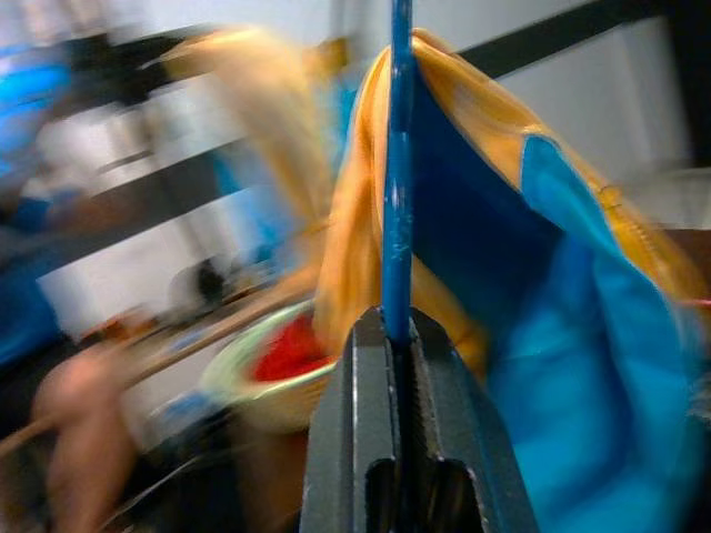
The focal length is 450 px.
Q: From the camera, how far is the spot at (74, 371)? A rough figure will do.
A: 36 inches.
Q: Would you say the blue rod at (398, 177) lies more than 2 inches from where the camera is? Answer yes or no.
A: Yes.
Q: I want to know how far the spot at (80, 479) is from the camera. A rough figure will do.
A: 36 inches.
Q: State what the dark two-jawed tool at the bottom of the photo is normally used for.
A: Gripping and holding objects.
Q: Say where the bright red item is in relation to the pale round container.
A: The bright red item is in the pale round container.
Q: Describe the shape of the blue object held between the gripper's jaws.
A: It is long, thin and straight, like a rod.
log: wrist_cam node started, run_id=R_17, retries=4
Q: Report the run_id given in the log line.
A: R_17
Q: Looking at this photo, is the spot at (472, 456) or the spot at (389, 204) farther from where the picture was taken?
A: The spot at (389, 204).
